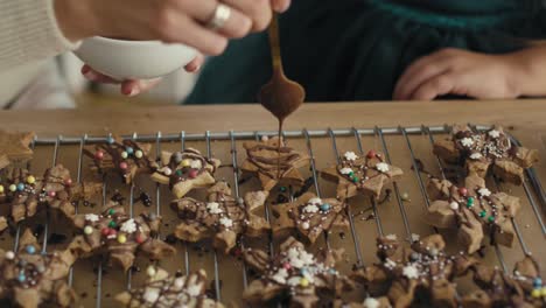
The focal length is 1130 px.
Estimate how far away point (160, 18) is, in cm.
84.0
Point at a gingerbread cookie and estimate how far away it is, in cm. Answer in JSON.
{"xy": [119, 236], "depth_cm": 91.3}
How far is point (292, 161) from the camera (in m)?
0.996
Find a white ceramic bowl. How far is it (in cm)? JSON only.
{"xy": [133, 57], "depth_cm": 94.8}
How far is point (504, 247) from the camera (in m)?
0.948
